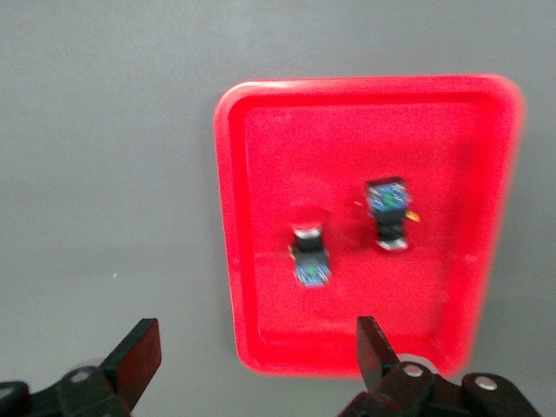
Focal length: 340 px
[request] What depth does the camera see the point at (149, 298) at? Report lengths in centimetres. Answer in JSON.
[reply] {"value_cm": 40.7}
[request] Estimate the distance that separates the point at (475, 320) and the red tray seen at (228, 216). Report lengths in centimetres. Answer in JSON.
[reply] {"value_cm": 30.8}
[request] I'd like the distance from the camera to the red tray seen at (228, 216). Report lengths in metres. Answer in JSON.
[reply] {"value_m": 0.335}
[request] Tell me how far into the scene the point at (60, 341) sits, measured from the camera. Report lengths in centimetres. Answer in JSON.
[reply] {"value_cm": 44.1}
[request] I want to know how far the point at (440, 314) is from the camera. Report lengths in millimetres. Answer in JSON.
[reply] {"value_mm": 387}
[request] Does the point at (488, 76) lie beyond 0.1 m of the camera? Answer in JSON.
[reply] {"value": true}
